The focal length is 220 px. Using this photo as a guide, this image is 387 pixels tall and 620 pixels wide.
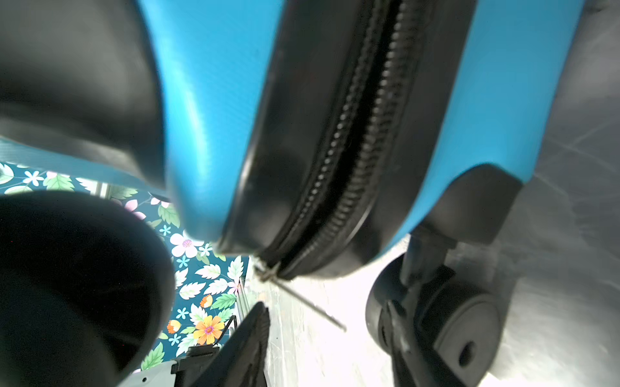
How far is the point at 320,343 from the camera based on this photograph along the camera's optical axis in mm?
260

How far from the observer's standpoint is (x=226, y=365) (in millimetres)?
60

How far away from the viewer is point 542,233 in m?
0.105

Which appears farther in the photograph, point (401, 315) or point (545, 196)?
point (545, 196)

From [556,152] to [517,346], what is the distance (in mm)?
92

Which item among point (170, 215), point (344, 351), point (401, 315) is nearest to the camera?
point (401, 315)

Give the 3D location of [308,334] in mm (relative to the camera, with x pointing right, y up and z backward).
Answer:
(-21, -183, -286)

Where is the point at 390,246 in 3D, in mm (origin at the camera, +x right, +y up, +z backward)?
(19, -16, -62)

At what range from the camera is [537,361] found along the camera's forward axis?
0.330ft

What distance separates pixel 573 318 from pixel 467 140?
10.0 centimetres

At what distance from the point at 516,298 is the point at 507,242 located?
2.6cm

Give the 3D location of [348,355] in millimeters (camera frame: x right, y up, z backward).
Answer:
(23, -155, -213)

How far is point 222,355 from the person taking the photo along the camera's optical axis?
6.3 cm

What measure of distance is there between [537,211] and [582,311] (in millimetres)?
42

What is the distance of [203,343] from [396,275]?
33.72 inches

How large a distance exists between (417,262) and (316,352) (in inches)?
9.20

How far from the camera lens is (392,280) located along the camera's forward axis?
4.40 inches

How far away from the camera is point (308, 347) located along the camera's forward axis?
28.2 cm

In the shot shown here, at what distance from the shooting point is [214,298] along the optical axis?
71.1 cm

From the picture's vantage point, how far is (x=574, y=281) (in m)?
0.094

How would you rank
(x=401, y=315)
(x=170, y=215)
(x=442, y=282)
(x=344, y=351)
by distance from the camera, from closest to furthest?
(x=401, y=315) < (x=442, y=282) < (x=344, y=351) < (x=170, y=215)

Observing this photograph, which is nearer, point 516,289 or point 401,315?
point 401,315
